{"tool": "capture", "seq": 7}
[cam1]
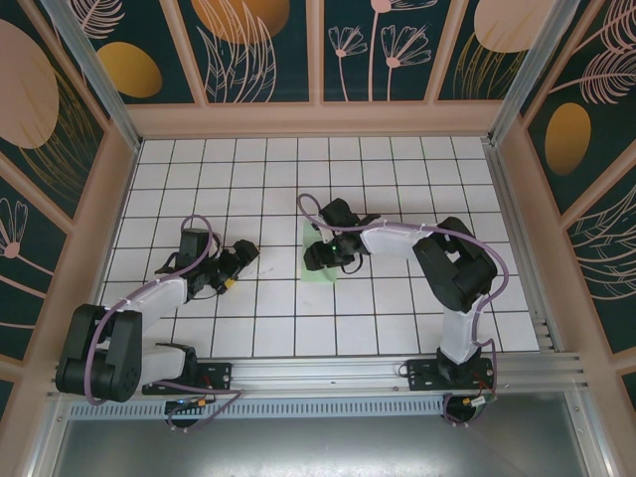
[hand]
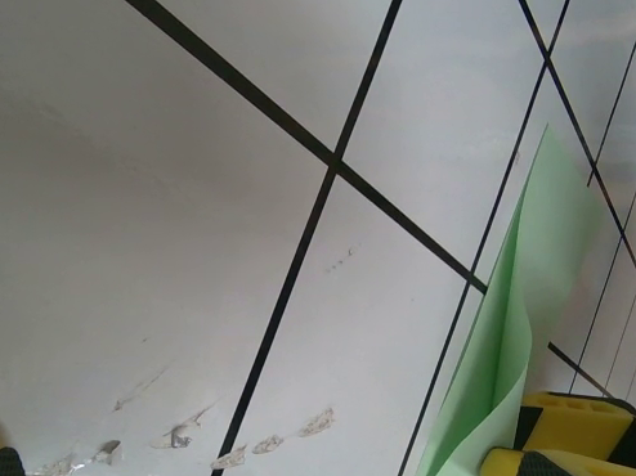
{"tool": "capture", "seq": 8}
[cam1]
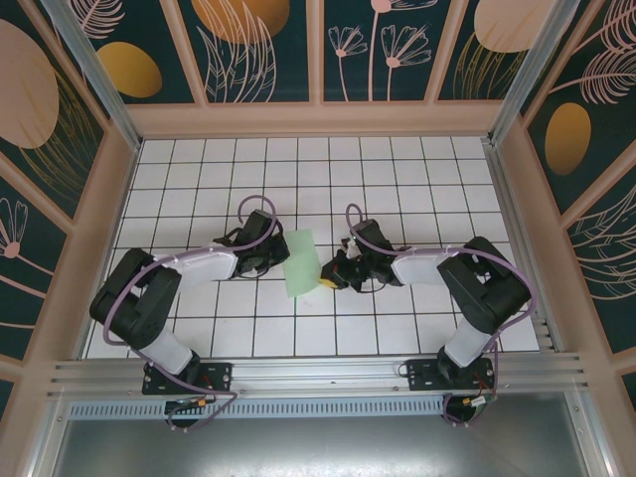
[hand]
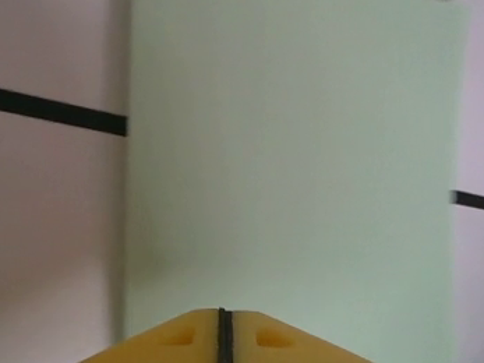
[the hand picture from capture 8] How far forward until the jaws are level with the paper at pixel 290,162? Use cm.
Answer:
4.5 cm.
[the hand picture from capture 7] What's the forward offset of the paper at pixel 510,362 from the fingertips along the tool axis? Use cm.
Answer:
13.1 cm.
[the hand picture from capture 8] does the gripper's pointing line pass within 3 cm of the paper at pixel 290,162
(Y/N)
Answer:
Y.
